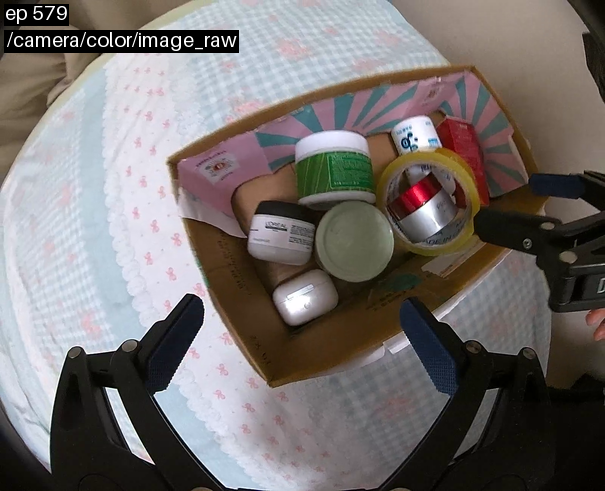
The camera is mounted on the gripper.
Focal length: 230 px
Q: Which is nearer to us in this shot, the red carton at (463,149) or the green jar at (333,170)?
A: green jar
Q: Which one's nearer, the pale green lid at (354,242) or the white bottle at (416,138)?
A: pale green lid
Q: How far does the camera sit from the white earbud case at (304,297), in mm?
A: 180
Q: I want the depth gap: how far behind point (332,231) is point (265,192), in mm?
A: 60
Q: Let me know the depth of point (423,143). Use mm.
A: 176
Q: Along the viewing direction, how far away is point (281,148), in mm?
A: 174
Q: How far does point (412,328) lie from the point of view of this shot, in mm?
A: 89
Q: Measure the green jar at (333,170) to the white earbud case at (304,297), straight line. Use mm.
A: 98
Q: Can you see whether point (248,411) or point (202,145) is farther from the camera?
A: point (248,411)
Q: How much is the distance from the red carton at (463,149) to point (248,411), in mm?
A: 350
